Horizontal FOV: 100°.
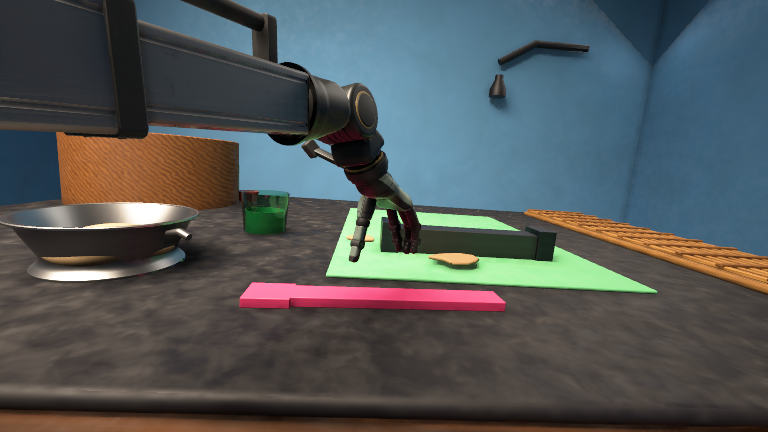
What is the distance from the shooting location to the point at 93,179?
1211 millimetres

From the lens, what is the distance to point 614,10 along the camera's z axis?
2.43 m

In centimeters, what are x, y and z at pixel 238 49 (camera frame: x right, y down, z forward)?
(-104.4, -119.4, 233.8)

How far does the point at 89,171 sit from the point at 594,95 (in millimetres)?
3114

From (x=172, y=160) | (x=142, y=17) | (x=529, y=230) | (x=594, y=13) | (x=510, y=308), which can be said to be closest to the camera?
(x=510, y=308)

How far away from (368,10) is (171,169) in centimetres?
182.0

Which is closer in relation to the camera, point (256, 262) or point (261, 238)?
point (256, 262)

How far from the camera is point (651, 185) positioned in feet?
8.03

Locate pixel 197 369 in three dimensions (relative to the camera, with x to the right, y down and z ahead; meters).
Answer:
(-0.215, 0.177, 0.375)

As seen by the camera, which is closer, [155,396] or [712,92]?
[155,396]

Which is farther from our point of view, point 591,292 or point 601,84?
point 601,84

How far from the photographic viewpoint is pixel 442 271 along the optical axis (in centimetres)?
76.6

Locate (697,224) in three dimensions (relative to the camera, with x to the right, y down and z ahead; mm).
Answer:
(2012, 55, 2092)

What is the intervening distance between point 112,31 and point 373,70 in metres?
2.44

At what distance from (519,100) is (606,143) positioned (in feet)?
2.61

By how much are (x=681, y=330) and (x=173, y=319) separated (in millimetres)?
836

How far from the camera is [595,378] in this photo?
1.355 ft

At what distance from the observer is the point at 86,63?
0.556 feet

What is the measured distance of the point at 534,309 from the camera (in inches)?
24.09

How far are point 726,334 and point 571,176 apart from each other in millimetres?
2299

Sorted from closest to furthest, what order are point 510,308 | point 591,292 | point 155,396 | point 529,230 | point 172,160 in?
point 155,396 → point 510,308 → point 591,292 → point 529,230 → point 172,160

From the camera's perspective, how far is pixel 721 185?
1965 mm

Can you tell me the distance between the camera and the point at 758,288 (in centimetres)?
81.3
